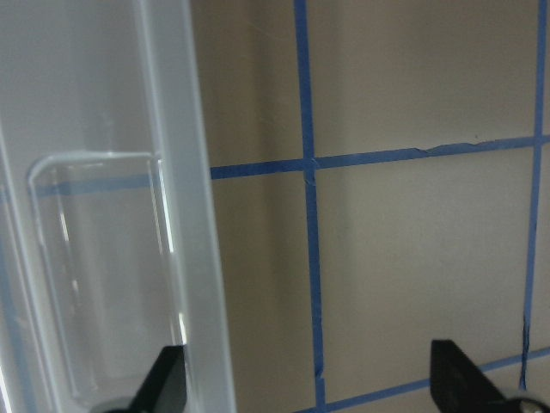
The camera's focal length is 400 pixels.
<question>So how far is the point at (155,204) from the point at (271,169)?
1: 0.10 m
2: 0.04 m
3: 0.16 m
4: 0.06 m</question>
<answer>1</answer>
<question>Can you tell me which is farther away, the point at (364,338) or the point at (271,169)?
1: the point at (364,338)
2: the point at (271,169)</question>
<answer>1</answer>
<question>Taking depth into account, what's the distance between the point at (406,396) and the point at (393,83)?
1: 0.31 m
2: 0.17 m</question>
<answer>1</answer>
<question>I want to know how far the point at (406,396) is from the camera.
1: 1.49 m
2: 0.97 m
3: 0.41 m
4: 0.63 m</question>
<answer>3</answer>
